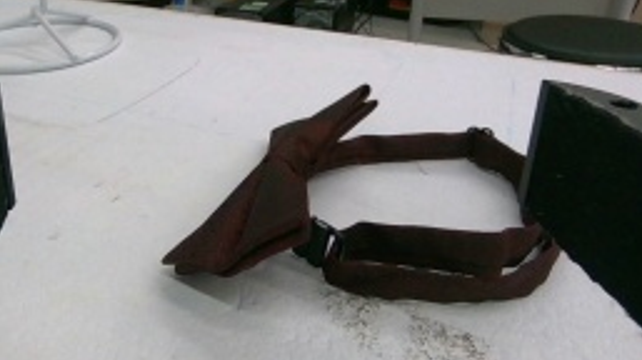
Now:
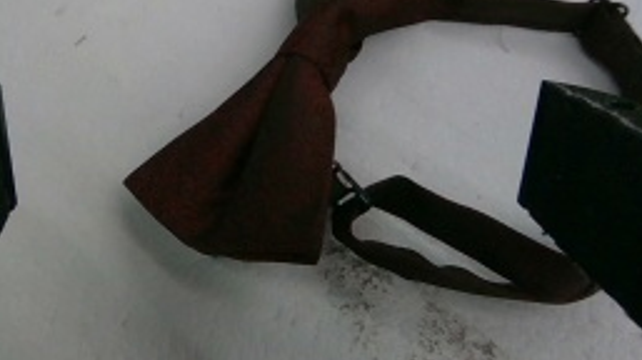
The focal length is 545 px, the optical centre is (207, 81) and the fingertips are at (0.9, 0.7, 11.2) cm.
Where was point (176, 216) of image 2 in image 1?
[205, 261]
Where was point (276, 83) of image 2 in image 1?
[261, 174]
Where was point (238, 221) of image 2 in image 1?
[250, 246]
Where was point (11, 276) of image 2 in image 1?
[78, 335]
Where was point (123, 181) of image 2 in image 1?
[161, 260]
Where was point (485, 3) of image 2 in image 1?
[399, 144]
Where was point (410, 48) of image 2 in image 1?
[357, 179]
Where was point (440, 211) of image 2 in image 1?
[403, 240]
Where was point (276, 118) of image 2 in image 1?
[265, 189]
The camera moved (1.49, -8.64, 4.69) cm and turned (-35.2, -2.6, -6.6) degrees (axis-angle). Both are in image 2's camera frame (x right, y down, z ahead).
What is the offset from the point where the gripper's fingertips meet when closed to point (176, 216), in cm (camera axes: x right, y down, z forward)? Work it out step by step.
In image 1: (205, 261)
Lens distortion: small
Corrected for the turn = (205, 261) rotated by (35.2, 2.6, 6.6) degrees = (230, -84)
Shift in y = -84 − 216 = -300 px
Pixels from centre = -84 − 81 = -165 px
Depth = (focal length × move down − pixels from centre × move ahead) ÷ shift = (545 × (-8.64) − (-165) × 4.69) ÷ (-300) = (-4708.8 − (-773.85)) ÷ (-300) = -3934.95 ÷ (-300) = 13.1 cm
Right of the camera = (x − centre x) × depth ÷ focal length = (176 − 207) × 13.1 ÷ 545 = -0.7 cm
Down from the camera = (y − centre y) × depth ÷ focal length = (216 − 81) × 13.1 ÷ 545 = 3.2 cm
Offset = (right, down, depth) − fingertips = (-0.7, 3.2, 13.1) − (0.9, 0.7, 11.2) = (-1.6, 2.5, 1.9) cm
Would closing now pinch that exact spot? no
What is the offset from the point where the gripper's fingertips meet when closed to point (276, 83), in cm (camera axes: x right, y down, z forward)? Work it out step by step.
In image 1: (261, 174)
Lens distortion: small
Corrected for the turn = (261, 174) rotated by (35.2, 2.6, 6.6) degrees = (302, -171)
Shift in y = -171 − 83 = -254 px
Pixels from centre = -171 − 81 = -252 px
Depth = (focal length × move down − pixels from centre × move ahead) ÷ shift = (545 × (-8.64) − (-252) × 4.69) ÷ (-254) = (-4708.8 − (-1181.88)) ÷ (-254) = -3526.92 ÷ (-254) = 13.9 cm
Right of the camera = (x − centre x) × depth ÷ focal length = (276 − 207) × 13.9 ÷ 545 = 1.8 cm
Down from the camera = (y − centre y) × depth ÷ focal length = (83 − 81) × 13.9 ÷ 545 = 0.1 cm
Offset = (right, down, depth) − fingertips = (1.8, 0.1, 13.9) − (0.9, 0.7, 11.2) = (0.9, -0.6, 2.7) cm
Would closing now pinch that exact spot? no
